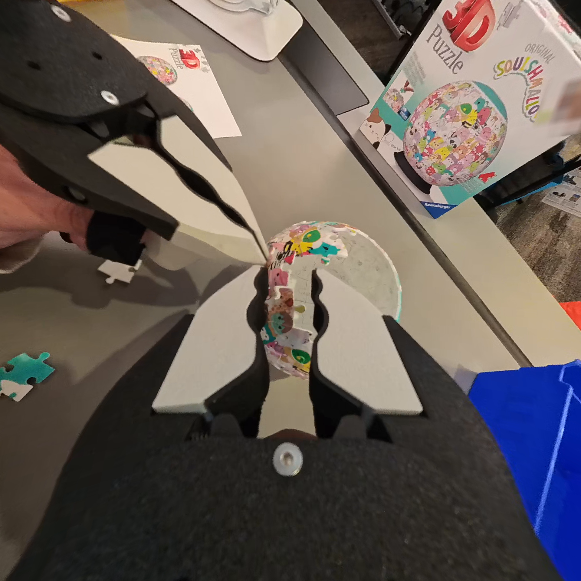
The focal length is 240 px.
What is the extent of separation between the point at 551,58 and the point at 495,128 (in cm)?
6.2

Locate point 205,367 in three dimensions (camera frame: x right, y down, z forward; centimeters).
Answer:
(-2.5, 2.3, 7.2)

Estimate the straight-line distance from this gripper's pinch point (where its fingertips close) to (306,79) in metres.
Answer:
0.41

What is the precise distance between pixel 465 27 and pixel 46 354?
0.50 metres

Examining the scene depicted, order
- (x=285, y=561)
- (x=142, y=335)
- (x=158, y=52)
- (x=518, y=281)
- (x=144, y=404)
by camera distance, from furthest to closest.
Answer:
(x=518, y=281), (x=158, y=52), (x=142, y=335), (x=144, y=404), (x=285, y=561)

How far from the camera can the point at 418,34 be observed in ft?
4.67

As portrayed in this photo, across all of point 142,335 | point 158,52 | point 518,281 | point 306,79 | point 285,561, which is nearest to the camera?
point 285,561

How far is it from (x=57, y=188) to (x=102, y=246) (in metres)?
0.03

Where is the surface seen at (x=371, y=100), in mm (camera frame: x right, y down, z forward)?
(141, -330, 425)

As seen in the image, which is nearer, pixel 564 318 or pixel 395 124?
pixel 395 124

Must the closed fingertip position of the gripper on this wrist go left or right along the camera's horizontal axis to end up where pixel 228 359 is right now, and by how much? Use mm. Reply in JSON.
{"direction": "left", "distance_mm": 19}

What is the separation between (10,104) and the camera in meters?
0.09

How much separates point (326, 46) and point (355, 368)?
1.886 ft

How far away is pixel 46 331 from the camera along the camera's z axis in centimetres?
19.9

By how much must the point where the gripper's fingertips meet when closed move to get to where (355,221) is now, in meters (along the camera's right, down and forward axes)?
(0.091, -0.086, 0.195)

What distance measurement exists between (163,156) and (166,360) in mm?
108

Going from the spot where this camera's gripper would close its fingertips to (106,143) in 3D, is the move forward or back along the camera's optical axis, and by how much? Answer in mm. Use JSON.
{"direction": "back", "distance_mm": 35}

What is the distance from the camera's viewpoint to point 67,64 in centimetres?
10.2

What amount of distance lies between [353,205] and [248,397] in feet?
1.08

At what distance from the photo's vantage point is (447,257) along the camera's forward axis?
37.8cm

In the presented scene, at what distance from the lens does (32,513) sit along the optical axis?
0.17 m

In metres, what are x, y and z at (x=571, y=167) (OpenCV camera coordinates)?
(1.351, -0.592, 1.172)

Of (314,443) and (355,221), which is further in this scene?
(355,221)

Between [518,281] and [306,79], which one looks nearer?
[306,79]

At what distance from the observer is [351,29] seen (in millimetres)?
1691

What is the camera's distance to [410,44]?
4.683 ft

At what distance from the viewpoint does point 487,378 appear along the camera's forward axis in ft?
1.02
